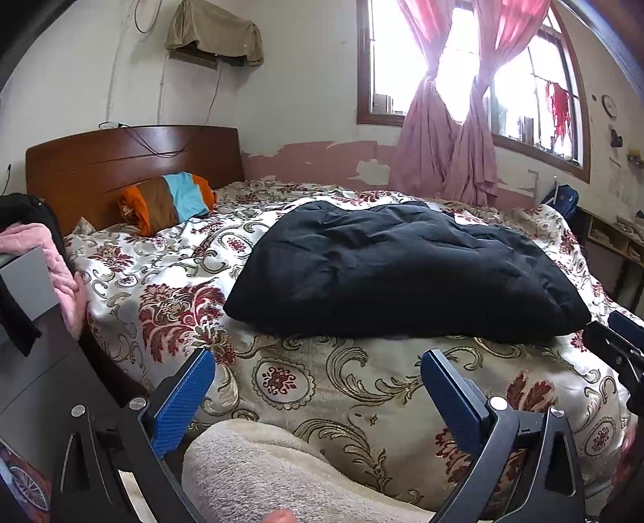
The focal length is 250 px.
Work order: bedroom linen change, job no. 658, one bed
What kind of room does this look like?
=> A bedroom
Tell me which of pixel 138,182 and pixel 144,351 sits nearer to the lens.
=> pixel 144,351
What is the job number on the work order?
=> The job number is 658.
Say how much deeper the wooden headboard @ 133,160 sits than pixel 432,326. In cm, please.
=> 56.1cm
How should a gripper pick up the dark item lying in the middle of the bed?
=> Pinch a fold and lift gently
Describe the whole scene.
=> A bed with a wooden headboard and a floral cover stands in a room with worn, pale walls. A dark padded item is spread over the bed, and a small orange, brown and blue item lies near the headboard. Pink curtains hang at a bright window, and gripper jaws with blue pads show at the lower edges.
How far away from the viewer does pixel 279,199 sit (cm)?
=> 128.0cm
